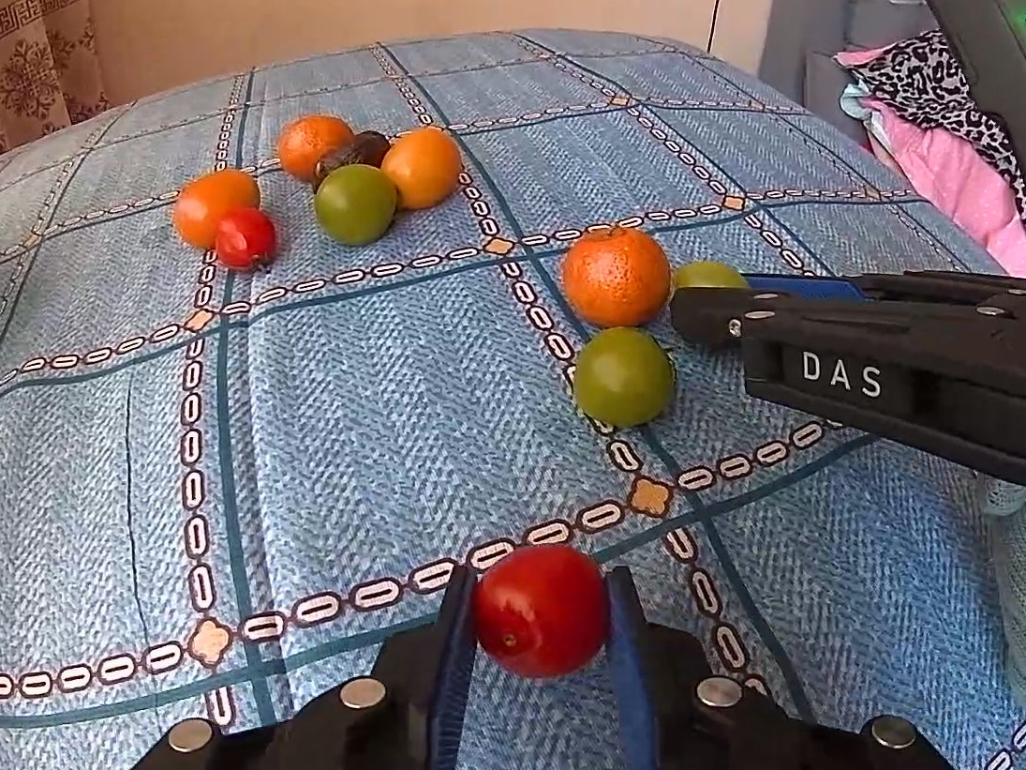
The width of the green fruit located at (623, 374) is 30 millimeters.
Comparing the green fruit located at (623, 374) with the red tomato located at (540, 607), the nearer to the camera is the red tomato.
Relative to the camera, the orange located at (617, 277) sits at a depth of 188 millimeters.
